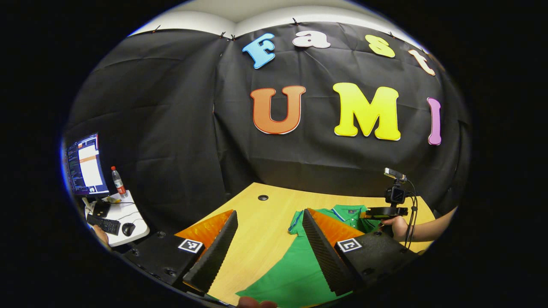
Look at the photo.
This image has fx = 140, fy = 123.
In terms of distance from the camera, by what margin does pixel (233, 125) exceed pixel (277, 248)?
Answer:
Approximately 0.423 m.
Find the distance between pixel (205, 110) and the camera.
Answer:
It's roughly 0.696 m from the lens.
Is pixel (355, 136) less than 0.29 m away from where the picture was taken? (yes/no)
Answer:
No
